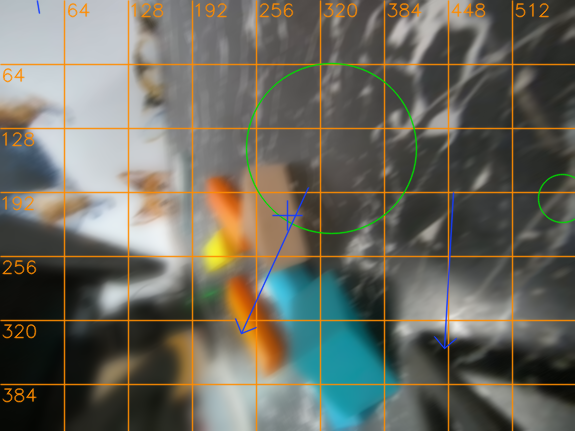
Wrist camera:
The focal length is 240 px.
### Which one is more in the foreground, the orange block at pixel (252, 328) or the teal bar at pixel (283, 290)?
the teal bar

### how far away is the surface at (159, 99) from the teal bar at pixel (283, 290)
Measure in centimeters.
about 58.0 cm

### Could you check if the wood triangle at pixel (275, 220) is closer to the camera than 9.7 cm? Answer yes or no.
no

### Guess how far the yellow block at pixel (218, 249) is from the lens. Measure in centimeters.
about 25.5 cm

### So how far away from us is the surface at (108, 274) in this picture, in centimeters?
about 13.0 cm

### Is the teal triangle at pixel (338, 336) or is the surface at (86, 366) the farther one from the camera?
the surface at (86, 366)

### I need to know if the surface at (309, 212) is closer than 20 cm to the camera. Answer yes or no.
yes

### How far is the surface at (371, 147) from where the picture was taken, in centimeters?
about 9.9 cm

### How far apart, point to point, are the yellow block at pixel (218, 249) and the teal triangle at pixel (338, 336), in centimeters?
about 18.6 cm

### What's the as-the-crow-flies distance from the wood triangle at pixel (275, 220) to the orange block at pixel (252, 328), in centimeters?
about 11.5 cm

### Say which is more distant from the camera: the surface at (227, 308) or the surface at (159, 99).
the surface at (159, 99)

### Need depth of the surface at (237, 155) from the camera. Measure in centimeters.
about 21.6 cm

